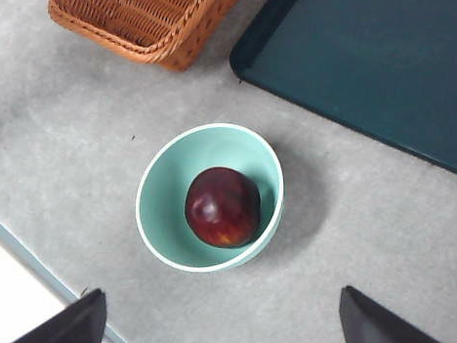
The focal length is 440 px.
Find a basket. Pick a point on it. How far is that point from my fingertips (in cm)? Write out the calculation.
Where the fingertips would meet: at (226, 301), depth ≈ 12.3 cm
Basket: at (144, 11), depth ≈ 50.7 cm
Ahead = object depth - fingertip depth = 50.7 - 12.3 = 38.4 cm
Right of the fingertips ≈ -9.1 cm
Down from the fingertips ≈ -24.2 cm
Distance = sqrt(ahead^2 + right^2 + down^2) = sqrt(38.4^2 + (-9.1)^2 + (-24.2)^2) = 46.3 cm
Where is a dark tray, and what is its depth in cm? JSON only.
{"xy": [406, 55], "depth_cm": 37.6}
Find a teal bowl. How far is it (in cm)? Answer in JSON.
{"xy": [209, 146], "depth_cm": 37.0}
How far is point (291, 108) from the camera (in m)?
0.40
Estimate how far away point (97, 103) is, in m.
0.49
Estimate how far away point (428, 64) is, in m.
0.36
